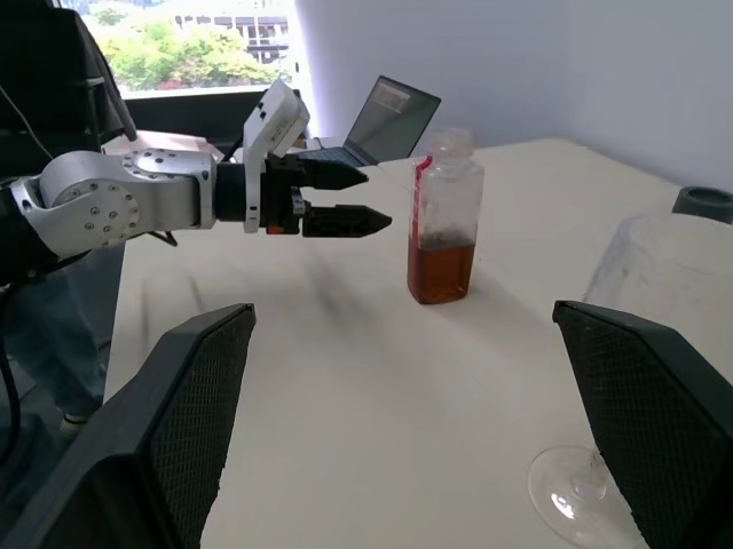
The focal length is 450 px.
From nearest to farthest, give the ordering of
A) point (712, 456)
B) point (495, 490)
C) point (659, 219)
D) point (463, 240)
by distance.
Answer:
1. point (712, 456)
2. point (659, 219)
3. point (495, 490)
4. point (463, 240)

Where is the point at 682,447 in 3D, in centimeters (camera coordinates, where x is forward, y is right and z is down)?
(6.4, 4.6, 2.4)

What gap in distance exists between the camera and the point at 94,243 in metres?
0.314

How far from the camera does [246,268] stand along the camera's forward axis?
47.8cm

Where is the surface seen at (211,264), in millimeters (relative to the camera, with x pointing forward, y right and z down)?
(484, -158, -13)

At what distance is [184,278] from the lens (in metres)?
0.463

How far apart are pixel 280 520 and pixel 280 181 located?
231 mm

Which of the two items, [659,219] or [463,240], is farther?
[463,240]

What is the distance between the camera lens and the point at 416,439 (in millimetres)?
300

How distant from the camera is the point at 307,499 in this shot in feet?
0.868

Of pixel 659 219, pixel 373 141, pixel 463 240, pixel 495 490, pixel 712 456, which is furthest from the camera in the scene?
pixel 373 141

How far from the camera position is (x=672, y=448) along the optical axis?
0.066 m

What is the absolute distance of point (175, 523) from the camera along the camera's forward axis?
6.3 centimetres

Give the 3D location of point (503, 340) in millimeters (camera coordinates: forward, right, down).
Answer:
(384, 122, 54)

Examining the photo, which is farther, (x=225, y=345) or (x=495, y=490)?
(x=495, y=490)

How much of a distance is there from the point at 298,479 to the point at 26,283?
0.231 metres

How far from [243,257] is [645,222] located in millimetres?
398

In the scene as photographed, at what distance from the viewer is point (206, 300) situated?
43.2 centimetres

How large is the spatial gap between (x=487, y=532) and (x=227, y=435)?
222 millimetres

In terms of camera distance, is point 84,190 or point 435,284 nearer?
point 84,190

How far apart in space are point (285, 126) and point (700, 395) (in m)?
0.309

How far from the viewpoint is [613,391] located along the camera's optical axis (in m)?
0.081

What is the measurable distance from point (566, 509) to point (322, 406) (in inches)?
6.47
